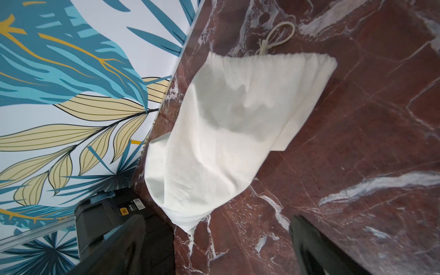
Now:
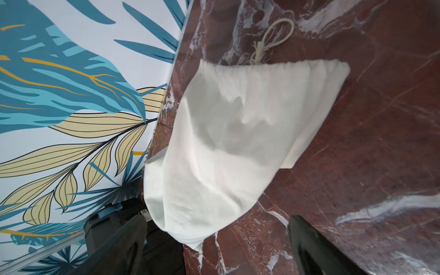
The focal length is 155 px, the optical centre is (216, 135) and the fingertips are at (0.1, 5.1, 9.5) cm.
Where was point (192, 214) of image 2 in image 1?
[190, 192]
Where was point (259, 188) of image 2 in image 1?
[254, 166]
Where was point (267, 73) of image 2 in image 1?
[270, 62]
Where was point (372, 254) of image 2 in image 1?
[347, 230]
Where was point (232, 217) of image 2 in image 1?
[227, 196]
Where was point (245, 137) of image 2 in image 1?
[246, 118]
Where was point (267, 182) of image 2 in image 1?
[262, 159]
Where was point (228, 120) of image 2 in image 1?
[232, 104]
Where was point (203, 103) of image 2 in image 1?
[209, 90]
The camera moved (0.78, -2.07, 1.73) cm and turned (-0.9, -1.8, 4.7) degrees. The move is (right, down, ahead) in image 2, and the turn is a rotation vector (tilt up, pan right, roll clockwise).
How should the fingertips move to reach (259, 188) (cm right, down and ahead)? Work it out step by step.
In image 1: (254, 166)
Lens distortion: small
Without the rotation = (254, 166) rotated by (0.9, 1.8, -4.7) degrees = (261, 160)
Disparity in y = 160 − 188 = -28 px
Pixels from centre = 160 − 135 = 25 px
Depth = (focal length × move down − pixels from centre × move ahead) ÷ disparity = (155 × (-2.07) − 25 × 1.73) ÷ (-28) = (-320.85 − 43.25) ÷ (-28) = -364.1 ÷ (-28) = 13.0 cm
Right of the camera ≈ 3.6 cm
Down from the camera ≈ 4.2 cm
Offset = (right, down, depth) − fingertips = (3.6, 4.2, 13.0) − (0.1, 5.1, 9.5) = (3.5, -0.9, 3.5) cm
Between the fingers? no
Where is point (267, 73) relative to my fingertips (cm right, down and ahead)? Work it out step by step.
In image 1: (270, 62)
Lens distortion: small
Without the rotation = (270, 62) rotated by (0.9, 1.8, -4.7) degrees = (270, 54)
Disparity in y = 54 − 73 = -19 px
Pixels from centre = 54 − 135 = -81 px
Depth = (focal length × move down − pixels from centre × move ahead) ÷ disparity = (155 × (-2.07) − (-81) × 1.73) ÷ (-19) = (-320.85 − (-140.13)) ÷ (-19) = -180.72 ÷ (-19) = 9.5 cm
Right of the camera ≈ 3.2 cm
Down from the camera ≈ -3.5 cm
Offset = (right, down, depth) − fingertips = (3.2, -3.5, 9.5) − (0.1, 5.1, 9.5) = (3.1, -8.6, 0.0) cm
Between the fingers? no
